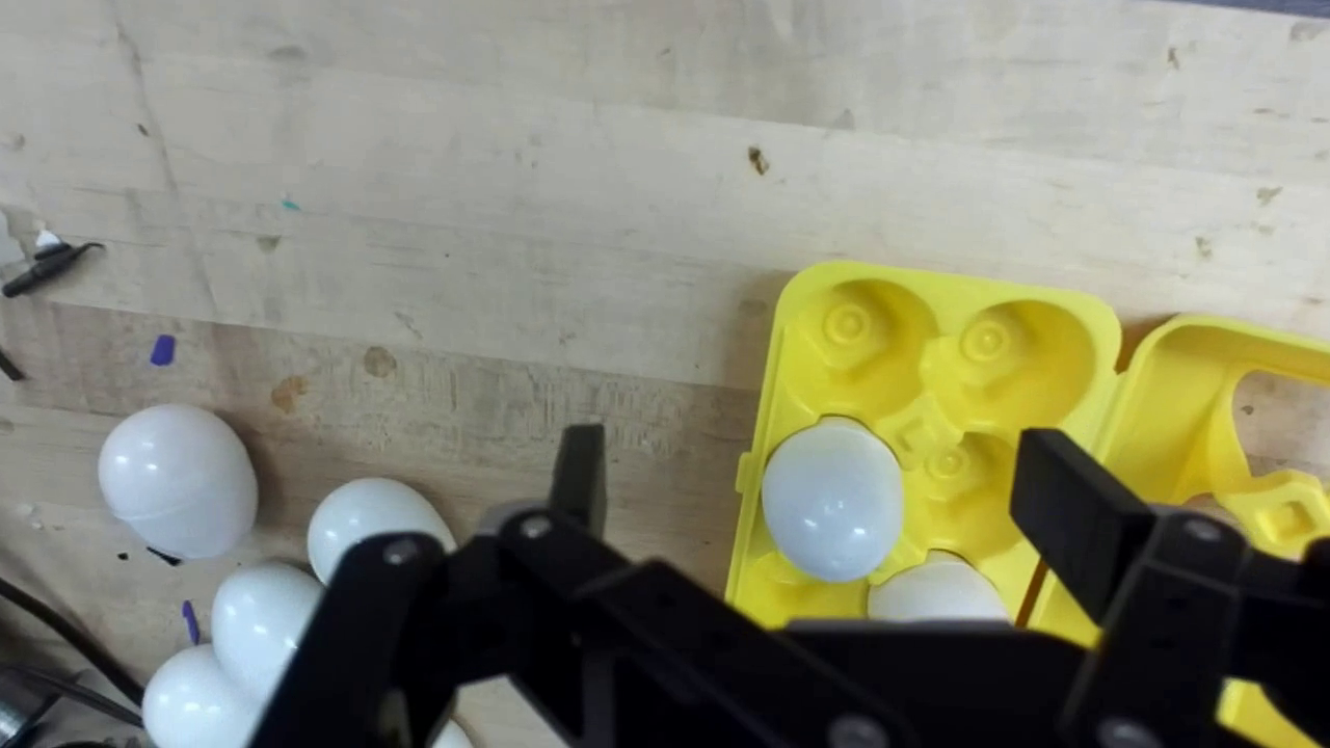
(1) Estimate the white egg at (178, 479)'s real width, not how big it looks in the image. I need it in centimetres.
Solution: roughly 5.7 cm
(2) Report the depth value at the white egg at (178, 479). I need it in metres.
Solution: roughly 0.266 m
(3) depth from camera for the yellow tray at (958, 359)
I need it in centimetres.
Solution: roughly 25.9 cm
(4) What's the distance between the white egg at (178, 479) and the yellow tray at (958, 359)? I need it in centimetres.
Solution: roughly 27.2 cm
